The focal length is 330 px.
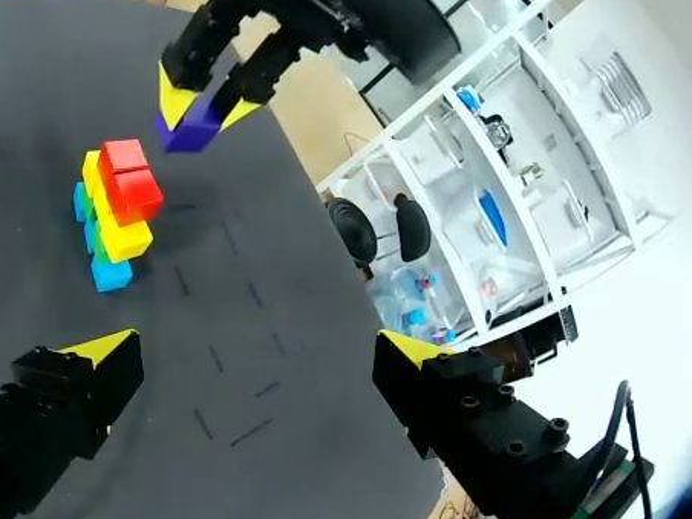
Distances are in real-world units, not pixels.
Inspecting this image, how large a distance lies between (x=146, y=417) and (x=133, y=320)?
3.71 inches

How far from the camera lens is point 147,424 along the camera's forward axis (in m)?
0.224

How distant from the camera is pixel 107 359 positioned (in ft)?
0.216

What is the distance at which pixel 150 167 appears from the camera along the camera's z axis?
32.5cm

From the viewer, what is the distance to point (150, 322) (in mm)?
266

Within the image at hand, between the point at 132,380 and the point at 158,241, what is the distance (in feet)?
0.865

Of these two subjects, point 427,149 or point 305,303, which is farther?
point 427,149

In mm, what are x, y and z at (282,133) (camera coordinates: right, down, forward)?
(-111, -230, 555)

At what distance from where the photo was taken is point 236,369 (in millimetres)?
318

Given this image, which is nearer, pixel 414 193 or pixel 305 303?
pixel 305 303

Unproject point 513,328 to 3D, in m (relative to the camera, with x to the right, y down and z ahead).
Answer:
(0.804, 0.336, 1.364)

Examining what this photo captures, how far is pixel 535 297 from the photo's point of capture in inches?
66.34

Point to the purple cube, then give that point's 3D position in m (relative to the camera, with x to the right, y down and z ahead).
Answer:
[192, 123], at (-0.091, -0.083, 0.168)

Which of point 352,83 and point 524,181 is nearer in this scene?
point 524,181

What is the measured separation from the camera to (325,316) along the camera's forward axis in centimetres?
45.1

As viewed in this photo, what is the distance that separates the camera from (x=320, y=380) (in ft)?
1.307

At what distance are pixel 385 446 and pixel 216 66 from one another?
0.717 meters

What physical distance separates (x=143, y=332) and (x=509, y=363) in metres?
1.780
